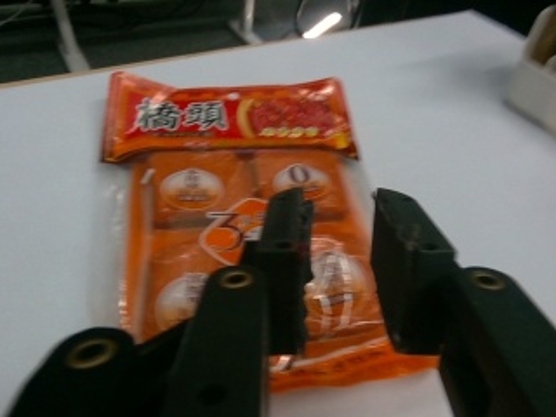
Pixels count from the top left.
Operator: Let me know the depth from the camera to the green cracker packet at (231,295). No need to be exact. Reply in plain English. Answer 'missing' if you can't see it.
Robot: missing
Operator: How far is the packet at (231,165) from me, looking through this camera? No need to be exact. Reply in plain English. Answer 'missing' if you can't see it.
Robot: It's roughly 25 cm from the lens.
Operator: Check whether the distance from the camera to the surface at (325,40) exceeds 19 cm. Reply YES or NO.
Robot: YES.
